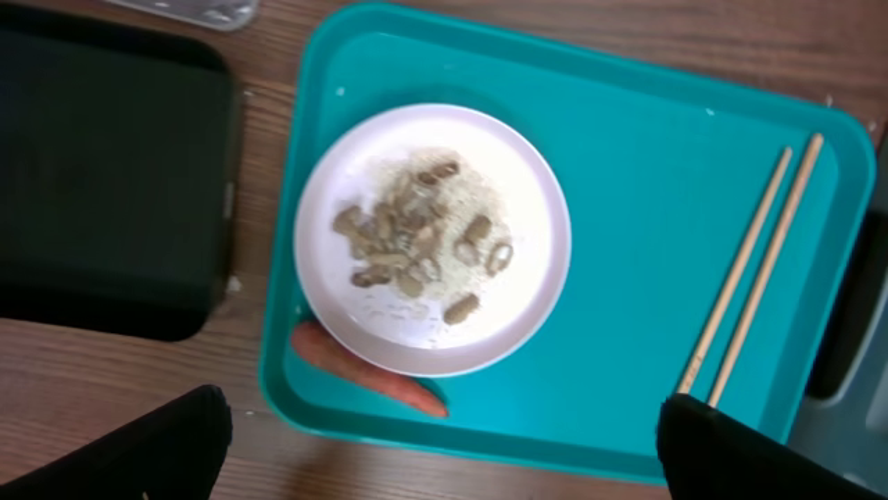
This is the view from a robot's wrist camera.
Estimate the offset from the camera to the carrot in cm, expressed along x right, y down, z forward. -8.3, 6.8, 30.3
